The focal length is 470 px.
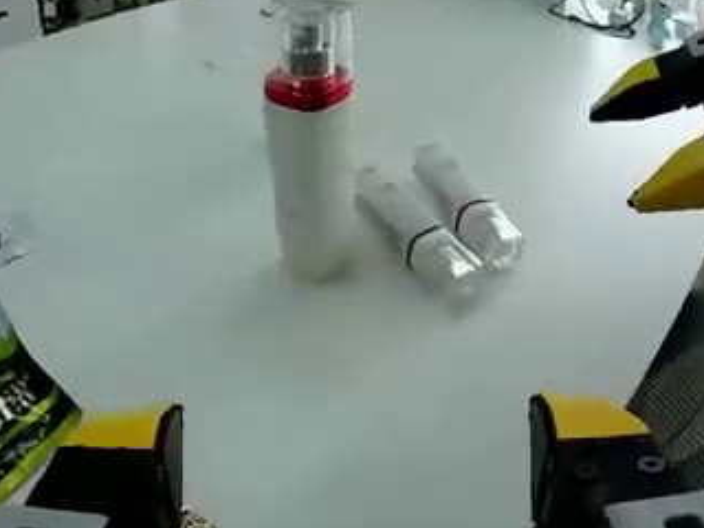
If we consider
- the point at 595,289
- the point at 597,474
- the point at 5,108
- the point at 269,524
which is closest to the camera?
the point at 597,474

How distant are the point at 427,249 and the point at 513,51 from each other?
0.53 metres

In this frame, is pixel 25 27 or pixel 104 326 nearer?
pixel 104 326

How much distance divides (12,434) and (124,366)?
82 millimetres

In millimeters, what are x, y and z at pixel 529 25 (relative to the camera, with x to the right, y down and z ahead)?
(358, -463, 788)

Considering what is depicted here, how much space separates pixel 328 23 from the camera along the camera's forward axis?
196 millimetres

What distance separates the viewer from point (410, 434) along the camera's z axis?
218 millimetres

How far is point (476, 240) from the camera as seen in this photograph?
297 millimetres

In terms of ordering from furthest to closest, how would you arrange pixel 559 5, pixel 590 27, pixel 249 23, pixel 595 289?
pixel 559 5 → pixel 590 27 → pixel 249 23 → pixel 595 289

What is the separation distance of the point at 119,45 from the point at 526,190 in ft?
2.32

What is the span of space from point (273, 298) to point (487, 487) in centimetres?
16.3

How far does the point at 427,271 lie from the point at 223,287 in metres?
0.13

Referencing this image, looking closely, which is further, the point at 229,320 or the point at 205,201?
the point at 205,201

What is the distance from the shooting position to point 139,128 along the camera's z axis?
17.27 inches

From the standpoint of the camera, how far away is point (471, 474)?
201 millimetres

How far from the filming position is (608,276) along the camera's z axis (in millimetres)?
293

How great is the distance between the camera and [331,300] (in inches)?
11.07

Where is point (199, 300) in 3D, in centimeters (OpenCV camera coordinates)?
(-9.4, 2.4, 27.8)

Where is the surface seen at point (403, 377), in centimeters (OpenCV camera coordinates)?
(2.7, 6.1, 24.2)

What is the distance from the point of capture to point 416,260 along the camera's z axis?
11.18 inches

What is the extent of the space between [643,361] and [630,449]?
0.20 meters

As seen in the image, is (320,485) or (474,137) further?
(474,137)

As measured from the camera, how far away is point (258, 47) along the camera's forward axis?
62.5cm
